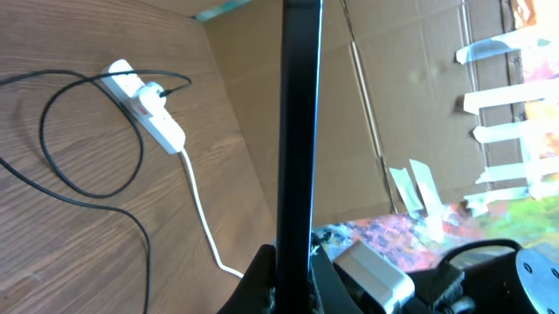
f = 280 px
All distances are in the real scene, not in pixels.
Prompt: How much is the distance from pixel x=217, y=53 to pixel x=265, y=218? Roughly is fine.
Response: 60cm

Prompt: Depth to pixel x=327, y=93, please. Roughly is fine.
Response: Roughly 93cm from the viewpoint.

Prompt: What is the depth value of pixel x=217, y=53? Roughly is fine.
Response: 95cm or so.

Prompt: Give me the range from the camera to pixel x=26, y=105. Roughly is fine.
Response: 36cm, roughly.

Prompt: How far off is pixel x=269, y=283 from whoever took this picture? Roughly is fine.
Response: It's roughly 7cm from the lens.

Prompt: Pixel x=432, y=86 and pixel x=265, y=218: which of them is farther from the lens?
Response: Pixel x=265, y=218 is the farther one.

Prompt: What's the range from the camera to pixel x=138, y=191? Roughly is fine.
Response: 51cm or so.

